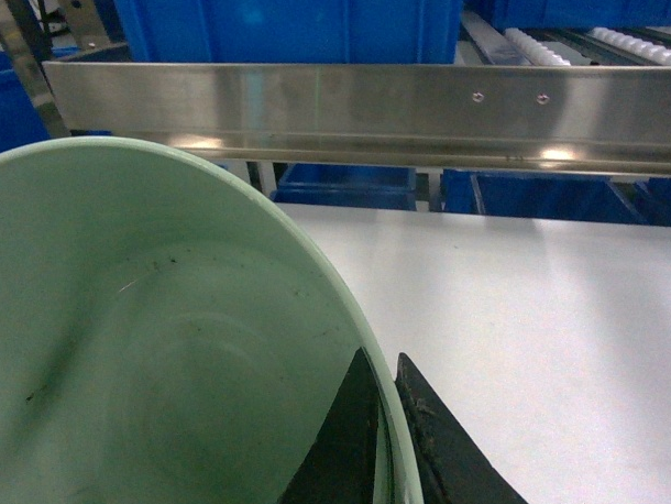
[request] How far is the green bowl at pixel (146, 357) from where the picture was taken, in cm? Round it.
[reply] The green bowl at pixel (146, 357) sits about 12 cm away.
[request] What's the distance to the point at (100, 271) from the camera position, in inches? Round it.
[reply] 4 in or so.
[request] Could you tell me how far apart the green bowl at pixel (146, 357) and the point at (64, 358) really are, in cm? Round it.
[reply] The distance is about 2 cm.
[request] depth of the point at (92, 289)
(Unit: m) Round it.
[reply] Roughly 0.12 m.
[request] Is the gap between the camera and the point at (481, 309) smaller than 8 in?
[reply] No
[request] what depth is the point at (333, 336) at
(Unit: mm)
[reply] It's 95 mm away.
